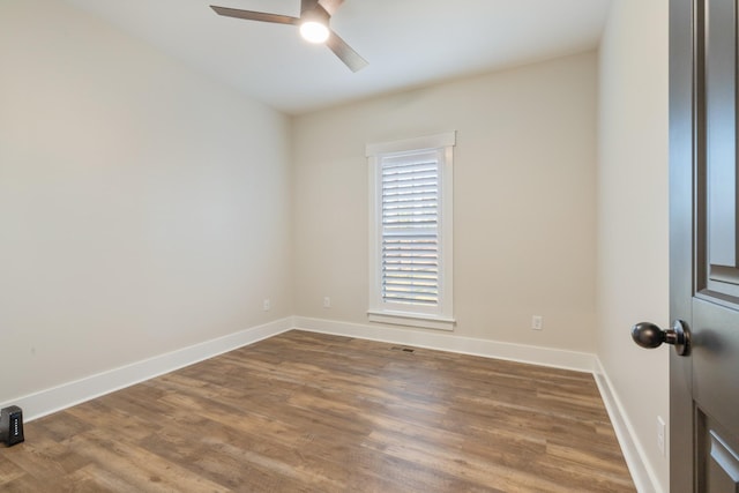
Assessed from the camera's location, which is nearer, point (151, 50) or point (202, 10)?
point (202, 10)

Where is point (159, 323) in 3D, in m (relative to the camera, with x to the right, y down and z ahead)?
(-1.80, 0.67, 2.99)

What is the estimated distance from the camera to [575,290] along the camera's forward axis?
9.96 ft

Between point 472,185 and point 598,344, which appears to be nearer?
point 598,344

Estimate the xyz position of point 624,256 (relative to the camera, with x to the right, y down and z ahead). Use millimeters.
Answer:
(1449, 59, 1979)

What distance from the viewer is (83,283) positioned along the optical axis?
249 centimetres

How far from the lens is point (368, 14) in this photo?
8.10 ft

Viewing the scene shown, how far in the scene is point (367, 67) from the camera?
3203mm

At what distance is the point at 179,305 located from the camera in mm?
3150

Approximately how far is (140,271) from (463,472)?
2.74m

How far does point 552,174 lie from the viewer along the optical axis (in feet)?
10.1

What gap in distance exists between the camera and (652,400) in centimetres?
151

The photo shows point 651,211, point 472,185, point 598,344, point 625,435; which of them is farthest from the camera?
point 472,185

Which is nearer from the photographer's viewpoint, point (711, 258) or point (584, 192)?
point (711, 258)

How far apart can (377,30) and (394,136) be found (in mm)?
1226

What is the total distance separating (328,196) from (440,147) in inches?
57.5

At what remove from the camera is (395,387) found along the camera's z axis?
2684 mm

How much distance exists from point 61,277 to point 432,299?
3055mm

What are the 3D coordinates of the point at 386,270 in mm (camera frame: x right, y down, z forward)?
(189, 273, 3920)

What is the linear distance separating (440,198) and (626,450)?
2420 millimetres

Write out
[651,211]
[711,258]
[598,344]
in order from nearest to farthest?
[711,258], [651,211], [598,344]

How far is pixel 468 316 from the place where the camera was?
136 inches

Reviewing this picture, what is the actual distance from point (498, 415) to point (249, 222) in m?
3.03
